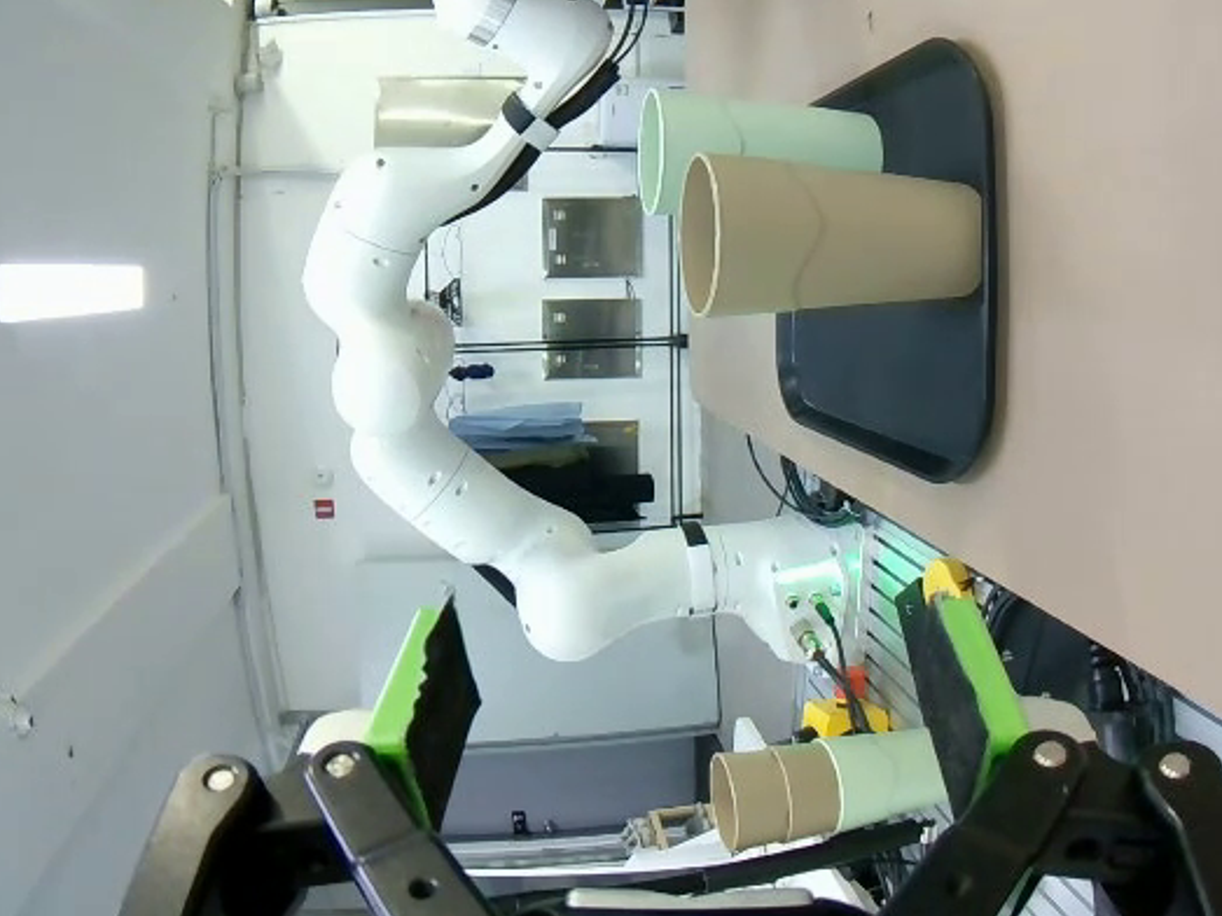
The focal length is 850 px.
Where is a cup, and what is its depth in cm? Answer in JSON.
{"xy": [685, 122], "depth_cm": 51.6}
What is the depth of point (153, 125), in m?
2.991
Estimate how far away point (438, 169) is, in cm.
82.6
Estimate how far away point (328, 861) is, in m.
0.101
